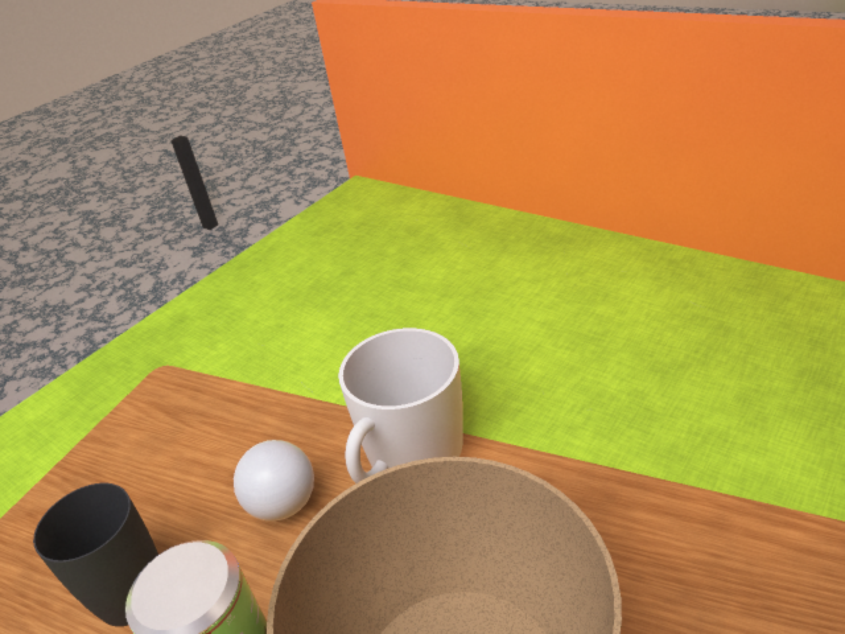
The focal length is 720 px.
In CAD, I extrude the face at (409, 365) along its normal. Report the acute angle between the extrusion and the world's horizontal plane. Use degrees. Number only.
3
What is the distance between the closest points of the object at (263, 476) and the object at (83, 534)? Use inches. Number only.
2
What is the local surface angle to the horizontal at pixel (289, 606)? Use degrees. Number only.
87
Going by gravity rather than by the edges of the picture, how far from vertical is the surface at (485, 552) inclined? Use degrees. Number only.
20
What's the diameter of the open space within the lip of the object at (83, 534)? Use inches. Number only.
2
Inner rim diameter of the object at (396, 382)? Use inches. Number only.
3
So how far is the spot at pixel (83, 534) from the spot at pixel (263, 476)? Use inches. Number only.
5
